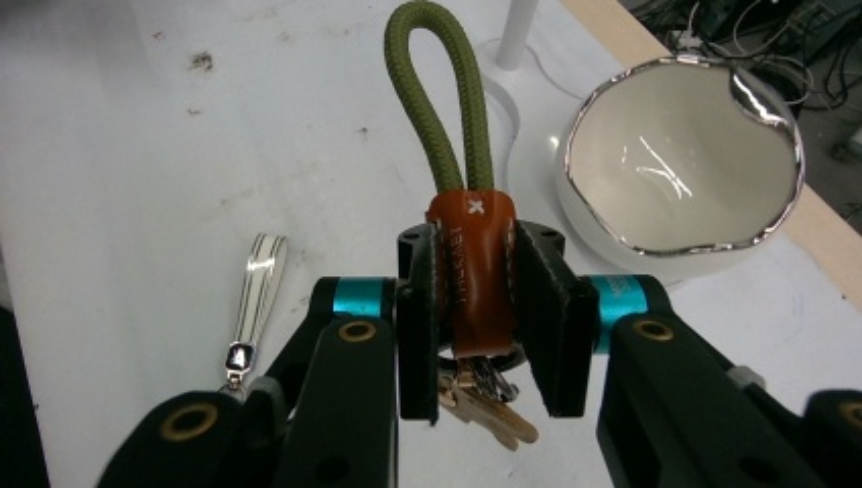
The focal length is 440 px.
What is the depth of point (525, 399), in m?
0.28
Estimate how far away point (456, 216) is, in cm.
9.8
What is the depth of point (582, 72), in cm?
40.1
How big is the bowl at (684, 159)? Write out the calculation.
Physical size: about 13.0 cm
Edges: (639, 66), (720, 268)
Size in pixels = sqrt((720 - 639)^2 + (268 - 66)^2) = 218 px
